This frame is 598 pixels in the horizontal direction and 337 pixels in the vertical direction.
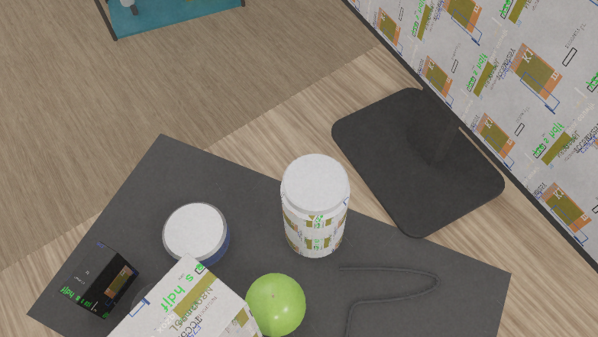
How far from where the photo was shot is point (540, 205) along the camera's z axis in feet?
1.507

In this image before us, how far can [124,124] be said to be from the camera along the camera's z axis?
1638 millimetres

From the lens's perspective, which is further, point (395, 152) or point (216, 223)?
point (395, 152)

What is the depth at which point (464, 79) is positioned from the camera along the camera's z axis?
477mm

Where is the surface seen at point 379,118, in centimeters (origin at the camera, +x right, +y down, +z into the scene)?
(12.3, -7.6, 68.8)

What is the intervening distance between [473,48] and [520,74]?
0.058m

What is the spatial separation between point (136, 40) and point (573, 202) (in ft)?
5.961

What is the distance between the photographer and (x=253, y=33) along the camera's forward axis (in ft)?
6.132

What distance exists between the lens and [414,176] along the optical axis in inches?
25.01

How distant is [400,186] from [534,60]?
27.3 centimetres

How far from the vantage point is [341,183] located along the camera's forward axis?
0.480 meters

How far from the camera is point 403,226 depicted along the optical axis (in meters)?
0.596

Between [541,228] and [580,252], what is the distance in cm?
17.2

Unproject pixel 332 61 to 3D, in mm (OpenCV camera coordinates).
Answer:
(133, -424, 1775)

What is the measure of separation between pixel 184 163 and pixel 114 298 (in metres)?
0.216

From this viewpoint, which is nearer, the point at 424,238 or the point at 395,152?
the point at 424,238

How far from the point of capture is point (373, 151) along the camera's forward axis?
2.158 ft

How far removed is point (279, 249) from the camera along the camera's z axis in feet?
1.945

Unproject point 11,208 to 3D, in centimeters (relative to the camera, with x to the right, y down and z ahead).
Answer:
(-97.0, 13.4, 146.6)

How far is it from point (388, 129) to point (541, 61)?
0.306 meters
